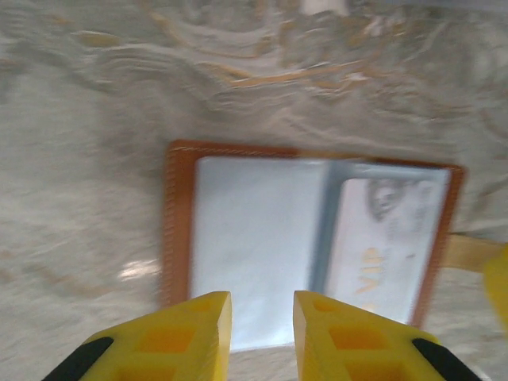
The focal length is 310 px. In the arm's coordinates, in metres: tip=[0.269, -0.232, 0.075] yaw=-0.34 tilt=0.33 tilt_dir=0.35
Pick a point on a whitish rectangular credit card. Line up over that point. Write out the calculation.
Whitish rectangular credit card: at (386, 221)
Spot straight below the gripper: (235, 246)
Error right in the picture ≈ 0.078 m
Error up in the picture ≈ 0.003 m
Picture right, in the arm's axes = (cos(yaw), sin(yaw)) = (cos(-0.34), sin(-0.34)) = (0.943, -0.333)
Picture up, in the arm's axes = (-sin(yaw), cos(yaw)) = (0.333, 0.943)
Move = error right * picture right + error up * picture up = 0.078 * (0.943, -0.333) + 0.003 * (0.333, 0.943) = (0.075, -0.023) m
New position = tip + move = (0.269, -0.232) + (0.075, -0.023) = (0.344, -0.255) m
Distance to move = sqrt(0.075^2 + (-0.023)^2) = 0.078 m
Already lined up (within 0.02 m)? 0.078 >= 0.02, so no
